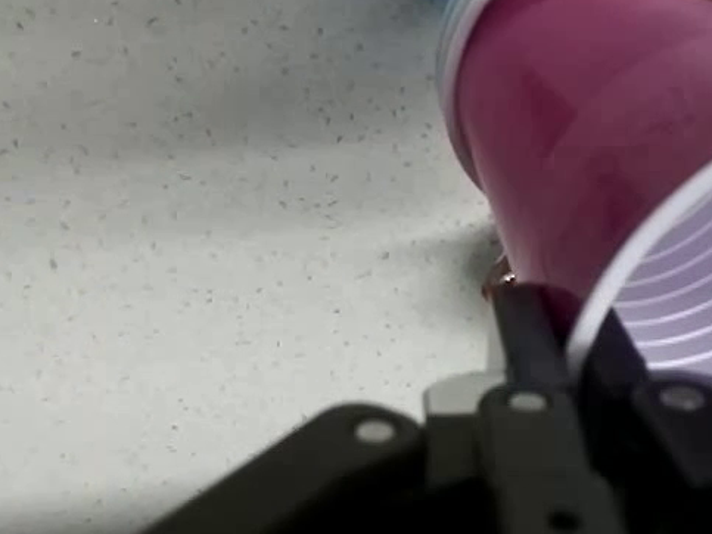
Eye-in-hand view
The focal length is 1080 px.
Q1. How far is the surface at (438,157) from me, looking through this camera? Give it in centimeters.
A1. 40.7

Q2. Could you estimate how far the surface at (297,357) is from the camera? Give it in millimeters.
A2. 466

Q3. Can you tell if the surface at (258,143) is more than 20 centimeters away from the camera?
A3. yes

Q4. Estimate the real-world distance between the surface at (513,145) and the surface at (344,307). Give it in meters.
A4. 0.269

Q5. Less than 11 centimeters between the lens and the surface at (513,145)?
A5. no

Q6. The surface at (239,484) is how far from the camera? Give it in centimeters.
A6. 11.3

